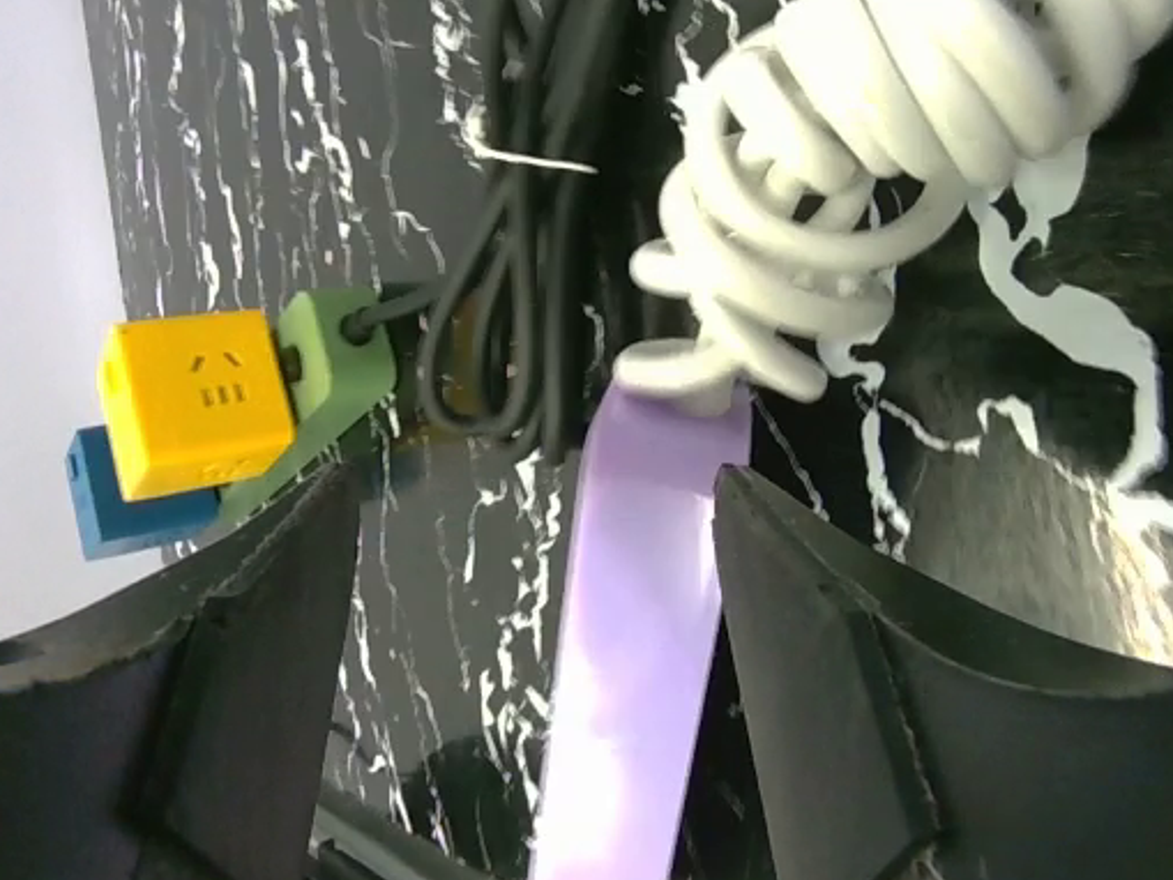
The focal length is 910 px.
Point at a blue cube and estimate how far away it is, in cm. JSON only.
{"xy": [114, 528], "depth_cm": 43.9}
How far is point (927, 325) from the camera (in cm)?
17.7
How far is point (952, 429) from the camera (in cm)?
17.5
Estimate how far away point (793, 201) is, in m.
0.157
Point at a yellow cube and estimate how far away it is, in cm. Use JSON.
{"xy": [197, 406], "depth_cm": 34.9}
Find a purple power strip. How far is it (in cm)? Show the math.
Location: (641, 602)
Edge pixels: (560, 641), (711, 661)
Size in pixels = √((711 - 560)² + (661 - 641)²) = 152 px
Actual size ≈ 3.1 cm
Depth = focal length · actual size / size in pixels = 910 · 3.1 / 152 = 18.6 cm
